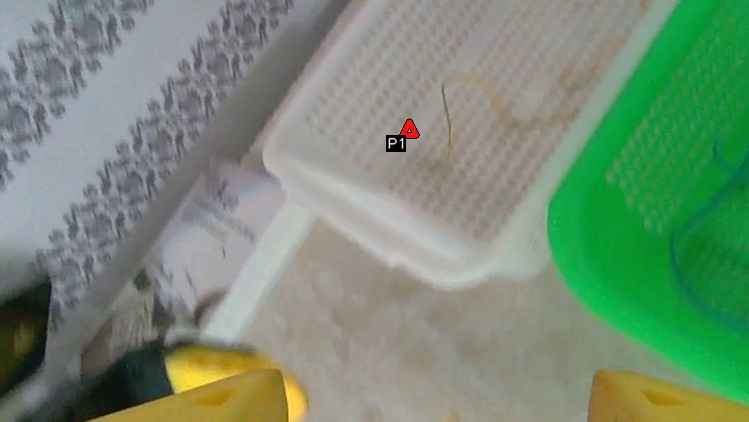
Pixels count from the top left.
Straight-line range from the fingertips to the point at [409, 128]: 0.42 m.
